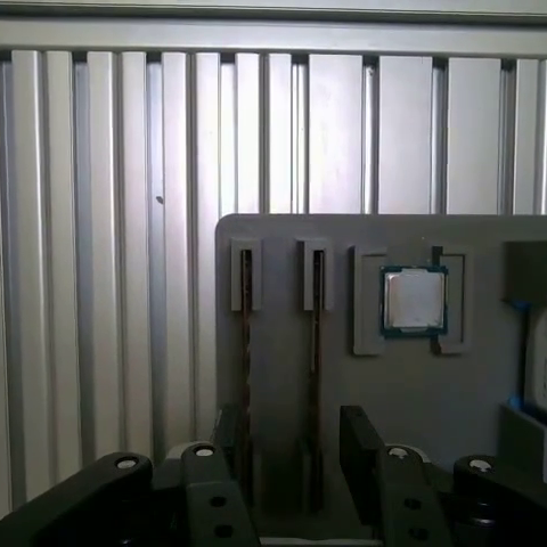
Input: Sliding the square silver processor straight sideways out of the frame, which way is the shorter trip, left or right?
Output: right
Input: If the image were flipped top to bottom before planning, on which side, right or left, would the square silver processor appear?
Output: right
